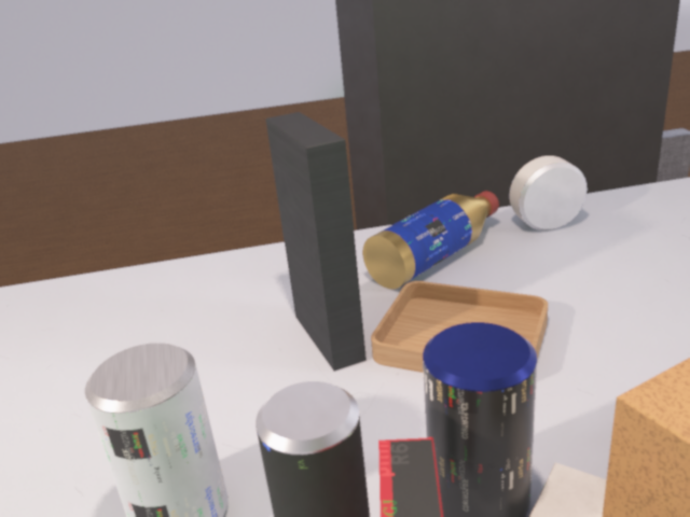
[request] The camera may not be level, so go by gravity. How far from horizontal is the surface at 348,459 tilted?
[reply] 90°.
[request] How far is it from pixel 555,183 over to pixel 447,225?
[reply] 14.9 centimetres.
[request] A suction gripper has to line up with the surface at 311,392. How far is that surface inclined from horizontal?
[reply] 0°.
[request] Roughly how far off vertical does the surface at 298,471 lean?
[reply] 0°.
